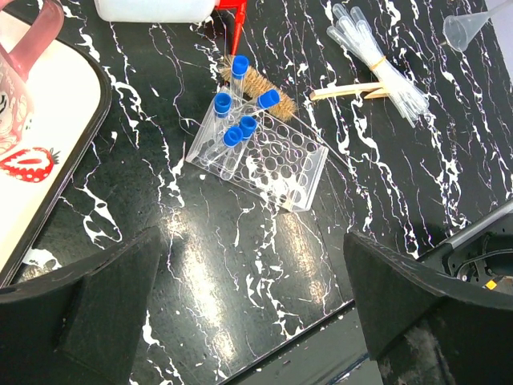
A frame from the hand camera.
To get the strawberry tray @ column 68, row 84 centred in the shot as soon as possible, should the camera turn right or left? left
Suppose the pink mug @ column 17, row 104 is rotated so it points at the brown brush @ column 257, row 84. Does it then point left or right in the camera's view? right
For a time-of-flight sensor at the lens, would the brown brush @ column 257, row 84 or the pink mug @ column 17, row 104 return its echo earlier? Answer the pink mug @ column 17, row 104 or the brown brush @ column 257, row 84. the pink mug
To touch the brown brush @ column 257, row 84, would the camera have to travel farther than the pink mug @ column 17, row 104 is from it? yes
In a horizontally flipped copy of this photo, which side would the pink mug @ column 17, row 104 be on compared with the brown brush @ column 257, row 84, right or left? right
